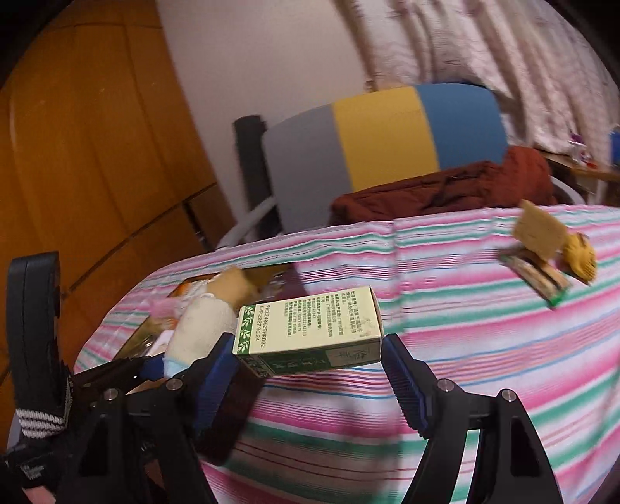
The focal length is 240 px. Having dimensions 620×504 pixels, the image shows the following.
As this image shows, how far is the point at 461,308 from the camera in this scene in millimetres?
230

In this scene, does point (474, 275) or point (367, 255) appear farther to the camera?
point (367, 255)

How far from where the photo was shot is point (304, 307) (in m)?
0.115

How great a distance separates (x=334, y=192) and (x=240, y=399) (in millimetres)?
927

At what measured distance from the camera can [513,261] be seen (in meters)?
0.239

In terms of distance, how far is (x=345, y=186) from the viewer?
0.956m

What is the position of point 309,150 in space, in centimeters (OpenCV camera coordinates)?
(0.6, -52.9, 94.9)

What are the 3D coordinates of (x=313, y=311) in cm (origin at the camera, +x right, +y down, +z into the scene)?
(0.2, 1.9, 11.3)

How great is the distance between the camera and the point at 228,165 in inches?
53.43

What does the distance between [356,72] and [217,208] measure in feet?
3.766

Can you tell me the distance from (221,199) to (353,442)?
1.557 metres

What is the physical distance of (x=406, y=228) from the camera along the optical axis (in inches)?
16.52

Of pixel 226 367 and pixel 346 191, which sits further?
pixel 346 191

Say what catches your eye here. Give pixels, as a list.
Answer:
- yellow plush toy [581, 257]
- green-edged snack packet [536, 277]
- tan sponge [538, 232]

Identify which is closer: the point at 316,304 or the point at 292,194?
the point at 316,304

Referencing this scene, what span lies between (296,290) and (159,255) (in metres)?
0.982

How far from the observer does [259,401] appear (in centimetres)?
21.9

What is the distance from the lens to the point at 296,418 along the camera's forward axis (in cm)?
19.2
